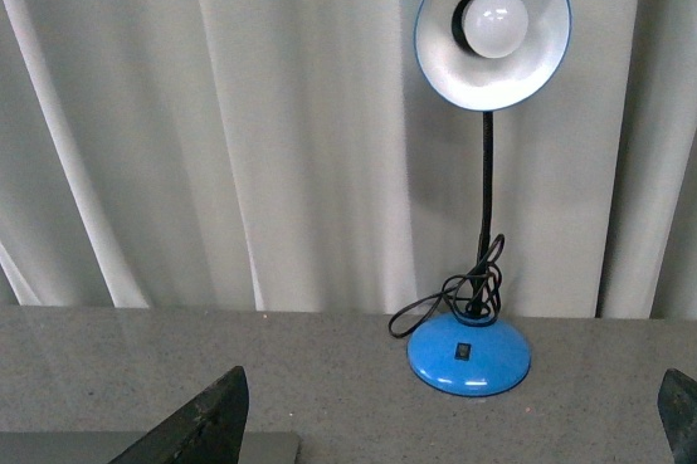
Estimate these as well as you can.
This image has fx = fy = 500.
Lateral offset direction of the blue desk lamp located at (472, 352) relative to the TCP: left or right?
A) left B) right
B)
If we only count the gripper's forward direction, how far is the blue desk lamp located at (472, 352) from the fingertips?
A) 13 in B) 9 in
A)
